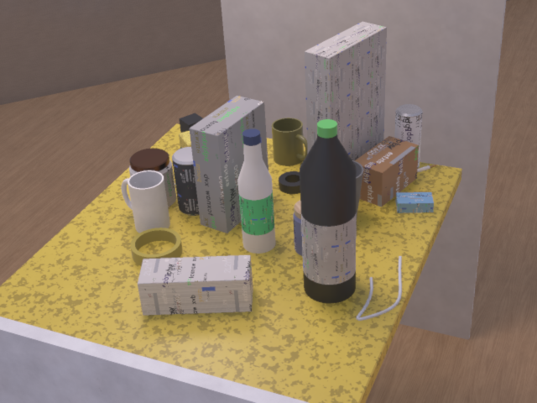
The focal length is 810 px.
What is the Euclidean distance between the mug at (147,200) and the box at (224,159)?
0.17 m.
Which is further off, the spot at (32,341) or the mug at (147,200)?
The mug at (147,200).
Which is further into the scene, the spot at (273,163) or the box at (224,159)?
The spot at (273,163).
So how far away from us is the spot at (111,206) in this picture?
1.63 m.
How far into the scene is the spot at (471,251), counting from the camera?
2.15 m.
